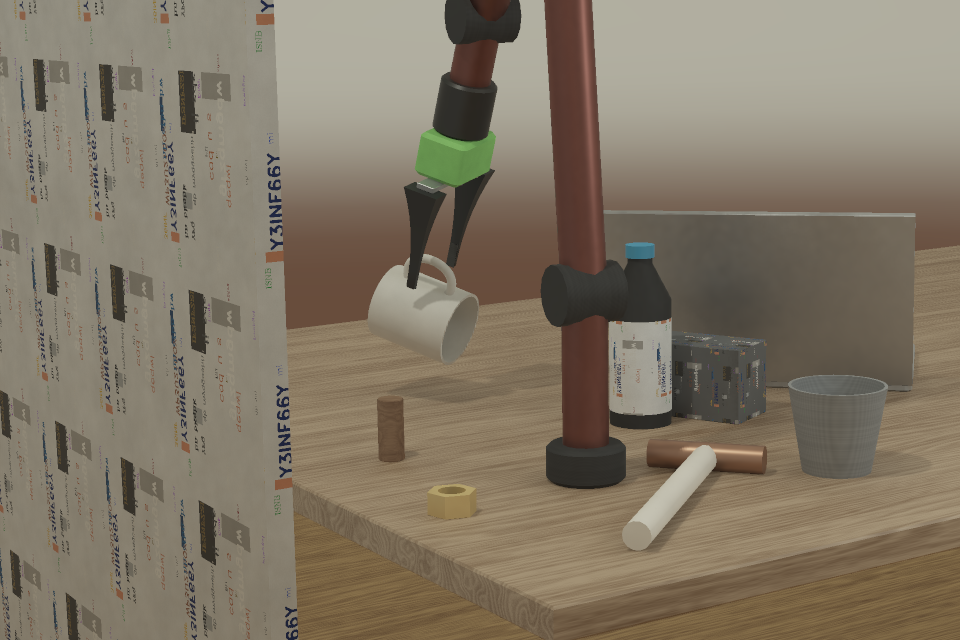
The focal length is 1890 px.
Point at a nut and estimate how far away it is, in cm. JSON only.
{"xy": [452, 501], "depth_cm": 163.4}
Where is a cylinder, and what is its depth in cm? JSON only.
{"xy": [390, 428], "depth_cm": 182.7}
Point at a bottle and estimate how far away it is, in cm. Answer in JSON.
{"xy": [641, 347], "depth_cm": 193.0}
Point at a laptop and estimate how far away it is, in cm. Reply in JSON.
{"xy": [788, 285], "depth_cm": 206.2}
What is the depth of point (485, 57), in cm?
193.8
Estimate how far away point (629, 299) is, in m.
1.926
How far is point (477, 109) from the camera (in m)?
1.953
